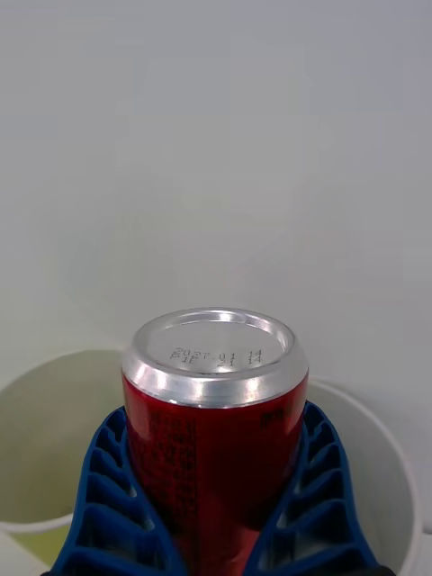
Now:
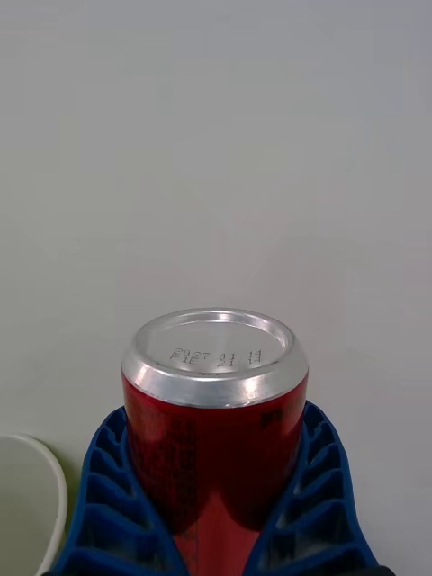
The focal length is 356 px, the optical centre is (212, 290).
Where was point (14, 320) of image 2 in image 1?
[118, 263]
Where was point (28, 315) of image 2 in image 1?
[129, 259]
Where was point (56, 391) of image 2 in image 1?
[152, 316]
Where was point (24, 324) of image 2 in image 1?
[126, 266]
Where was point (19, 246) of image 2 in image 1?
[120, 205]
